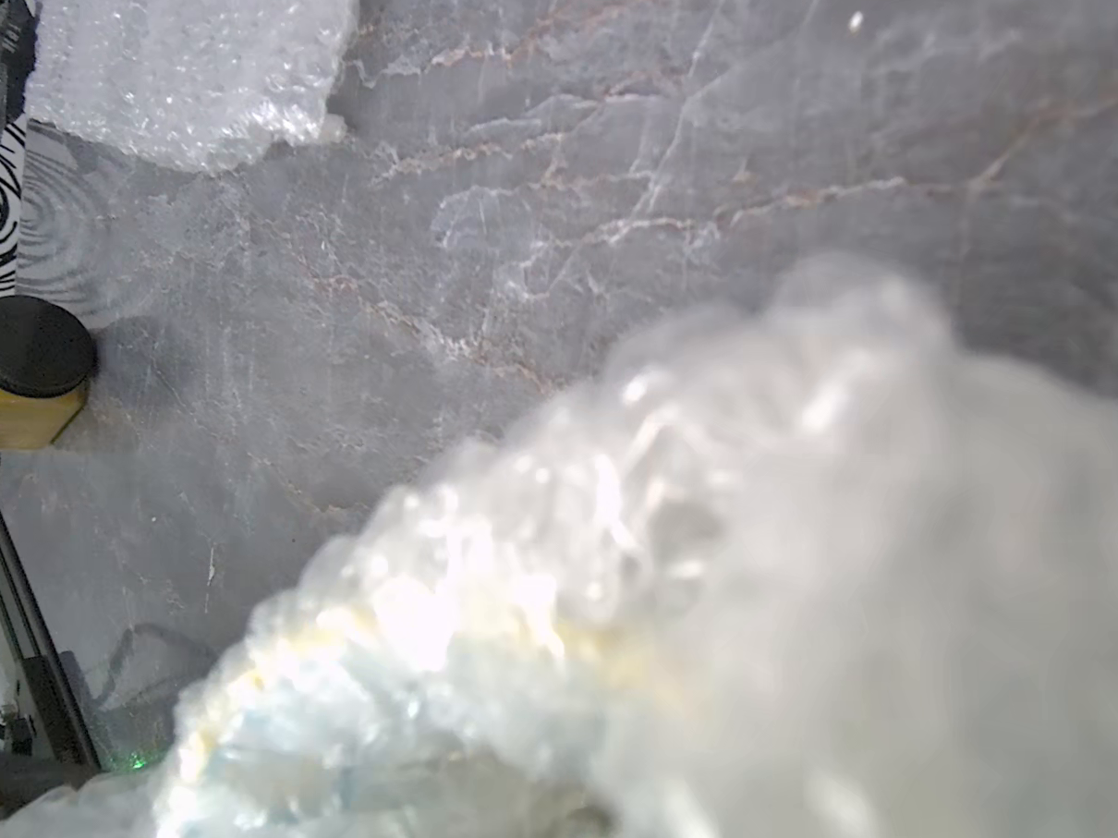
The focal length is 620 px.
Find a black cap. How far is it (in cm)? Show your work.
Position in the image: (29, 346)
Opposite edges: (11, 393), (48, 302)
Apparent size = √((48 - 11)² + (393 - 302)²) = 98 px
Physical size ≈ 4.3 cm
Distance from the camera = focal length × physical size / apparent size = 620 × 4.3 / 98 = 27.2 cm
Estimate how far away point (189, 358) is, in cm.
23.9
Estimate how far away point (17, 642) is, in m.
0.390
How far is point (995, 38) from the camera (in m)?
0.084
